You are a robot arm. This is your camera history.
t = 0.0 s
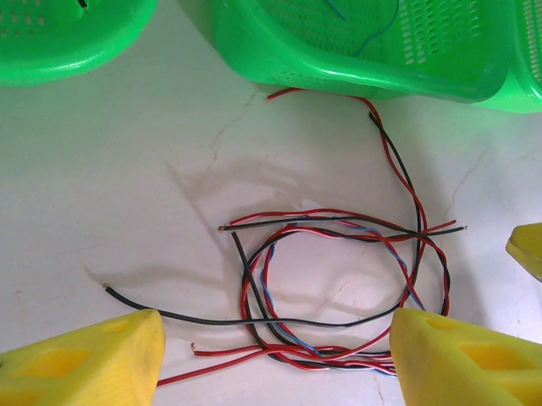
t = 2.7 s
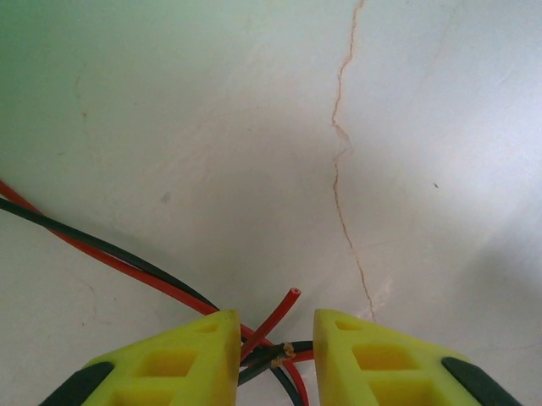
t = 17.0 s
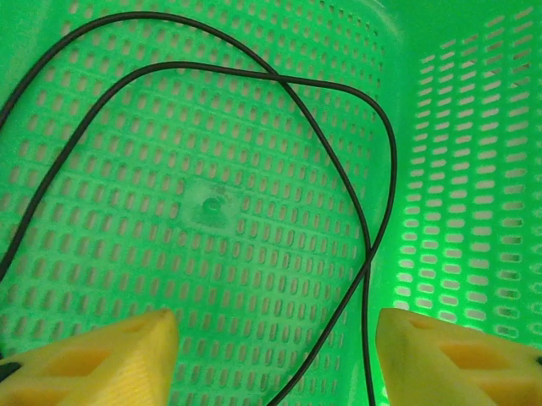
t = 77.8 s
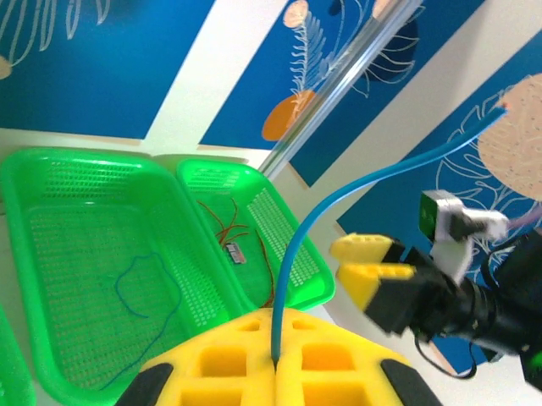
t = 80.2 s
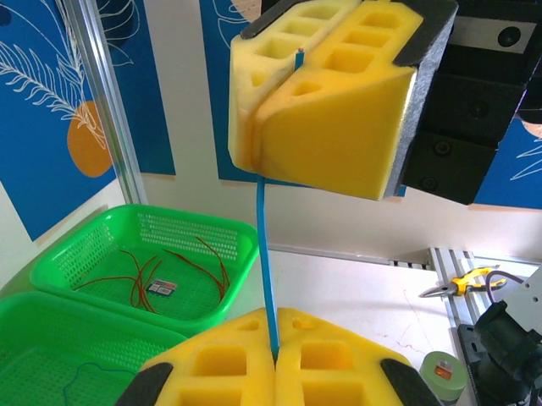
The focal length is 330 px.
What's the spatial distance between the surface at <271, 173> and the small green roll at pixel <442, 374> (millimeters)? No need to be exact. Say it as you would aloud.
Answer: four hundred thirty-six millimetres
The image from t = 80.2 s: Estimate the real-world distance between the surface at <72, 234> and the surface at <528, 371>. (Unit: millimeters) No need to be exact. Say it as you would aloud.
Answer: seven hundred sixty-two millimetres
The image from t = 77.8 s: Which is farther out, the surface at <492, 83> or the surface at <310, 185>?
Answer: the surface at <310, 185>
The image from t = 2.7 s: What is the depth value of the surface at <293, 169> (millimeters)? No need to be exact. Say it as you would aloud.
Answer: one hundred twenty-seven millimetres
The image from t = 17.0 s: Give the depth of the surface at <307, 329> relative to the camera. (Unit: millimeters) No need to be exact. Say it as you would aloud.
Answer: one hundred sixty-nine millimetres
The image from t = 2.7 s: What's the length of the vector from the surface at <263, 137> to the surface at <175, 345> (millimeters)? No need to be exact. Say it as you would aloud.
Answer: seventy-nine millimetres
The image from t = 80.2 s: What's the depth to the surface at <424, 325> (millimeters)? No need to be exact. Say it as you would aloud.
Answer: five hundred seventy-nine millimetres
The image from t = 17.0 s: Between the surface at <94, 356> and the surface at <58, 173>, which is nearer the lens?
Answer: the surface at <94, 356>
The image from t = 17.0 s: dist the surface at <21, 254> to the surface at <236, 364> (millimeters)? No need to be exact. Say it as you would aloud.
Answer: one hundred four millimetres
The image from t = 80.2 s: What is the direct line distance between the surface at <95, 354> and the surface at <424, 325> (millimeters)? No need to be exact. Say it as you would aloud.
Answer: five hundred forty-nine millimetres
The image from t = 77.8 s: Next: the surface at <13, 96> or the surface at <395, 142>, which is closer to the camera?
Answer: the surface at <13, 96>
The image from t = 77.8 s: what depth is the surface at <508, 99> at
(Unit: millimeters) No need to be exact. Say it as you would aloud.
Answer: six hundred nine millimetres
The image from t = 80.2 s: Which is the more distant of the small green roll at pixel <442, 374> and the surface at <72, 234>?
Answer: the surface at <72, 234>
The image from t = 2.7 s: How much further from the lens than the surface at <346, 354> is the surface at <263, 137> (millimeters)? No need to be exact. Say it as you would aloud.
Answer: fifty-nine millimetres
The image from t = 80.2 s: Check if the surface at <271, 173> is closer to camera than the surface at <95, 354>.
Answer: yes
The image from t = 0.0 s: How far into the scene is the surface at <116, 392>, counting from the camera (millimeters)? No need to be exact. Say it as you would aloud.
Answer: sixty-nine millimetres
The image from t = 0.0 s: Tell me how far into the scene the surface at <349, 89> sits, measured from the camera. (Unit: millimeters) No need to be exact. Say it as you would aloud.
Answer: two hundred sixty-five millimetres
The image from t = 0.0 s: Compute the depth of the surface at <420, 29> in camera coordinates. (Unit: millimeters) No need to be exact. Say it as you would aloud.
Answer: three hundred twenty-seven millimetres
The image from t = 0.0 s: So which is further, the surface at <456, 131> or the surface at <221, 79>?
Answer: the surface at <456, 131>
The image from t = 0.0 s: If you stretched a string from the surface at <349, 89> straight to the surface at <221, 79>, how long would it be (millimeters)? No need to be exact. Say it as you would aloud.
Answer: one hundred two millimetres
